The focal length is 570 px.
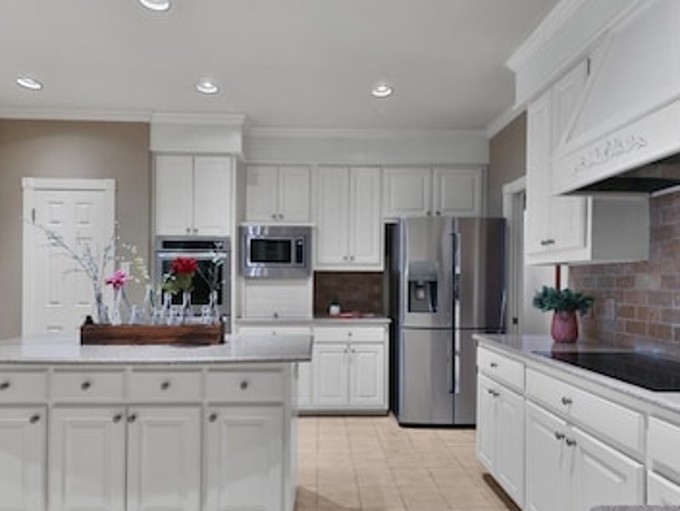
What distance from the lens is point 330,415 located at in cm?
513

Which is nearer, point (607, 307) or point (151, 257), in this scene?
point (607, 307)

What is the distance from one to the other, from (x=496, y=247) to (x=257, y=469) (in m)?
3.04

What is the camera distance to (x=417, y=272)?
4.95 metres

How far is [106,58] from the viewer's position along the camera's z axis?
370 centimetres

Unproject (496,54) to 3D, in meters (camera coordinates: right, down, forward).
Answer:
(0.96, -1.23, 3.64)

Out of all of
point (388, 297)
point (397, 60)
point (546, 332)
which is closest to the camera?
point (397, 60)

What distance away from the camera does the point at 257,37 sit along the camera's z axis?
3.38 metres

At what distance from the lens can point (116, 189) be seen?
4861 millimetres

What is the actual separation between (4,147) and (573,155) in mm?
4483

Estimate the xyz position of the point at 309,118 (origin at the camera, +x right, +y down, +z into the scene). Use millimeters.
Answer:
(-275, -1189, 5064)

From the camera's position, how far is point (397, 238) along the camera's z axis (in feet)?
17.1

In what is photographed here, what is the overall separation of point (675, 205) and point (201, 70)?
2.94m

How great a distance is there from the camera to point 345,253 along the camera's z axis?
17.6ft

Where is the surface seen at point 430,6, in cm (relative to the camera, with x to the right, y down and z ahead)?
(46, -127, 302)

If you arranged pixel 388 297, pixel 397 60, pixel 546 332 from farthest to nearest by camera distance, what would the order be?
pixel 388 297 → pixel 546 332 → pixel 397 60

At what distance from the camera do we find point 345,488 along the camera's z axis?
11.0 ft

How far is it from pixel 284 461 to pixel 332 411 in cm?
256

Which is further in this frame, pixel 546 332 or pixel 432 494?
pixel 546 332

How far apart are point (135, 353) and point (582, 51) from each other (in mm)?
2518

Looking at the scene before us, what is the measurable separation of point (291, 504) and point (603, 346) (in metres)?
1.89

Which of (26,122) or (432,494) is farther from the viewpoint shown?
(26,122)

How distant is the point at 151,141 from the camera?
192 inches
